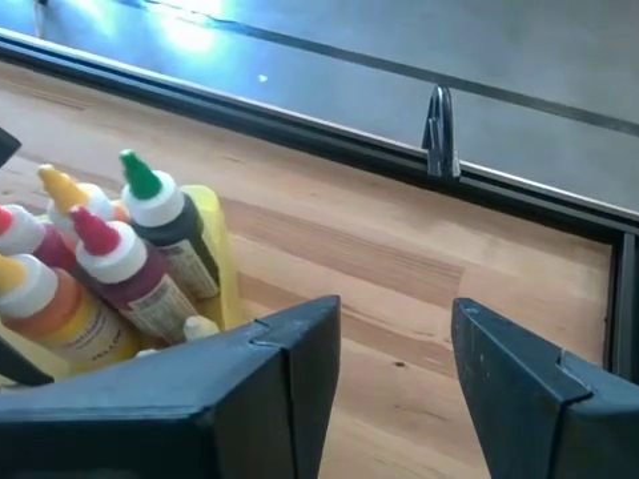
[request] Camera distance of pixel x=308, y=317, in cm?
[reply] 8.8 cm.
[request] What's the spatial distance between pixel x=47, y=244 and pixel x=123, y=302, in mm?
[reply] 46 mm.
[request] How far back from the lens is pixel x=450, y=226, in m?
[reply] 0.332 m.
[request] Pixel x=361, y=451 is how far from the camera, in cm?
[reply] 24.8 cm.
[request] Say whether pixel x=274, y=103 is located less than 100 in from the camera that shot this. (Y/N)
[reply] Y.
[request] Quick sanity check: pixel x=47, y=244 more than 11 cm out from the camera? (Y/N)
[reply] Y.
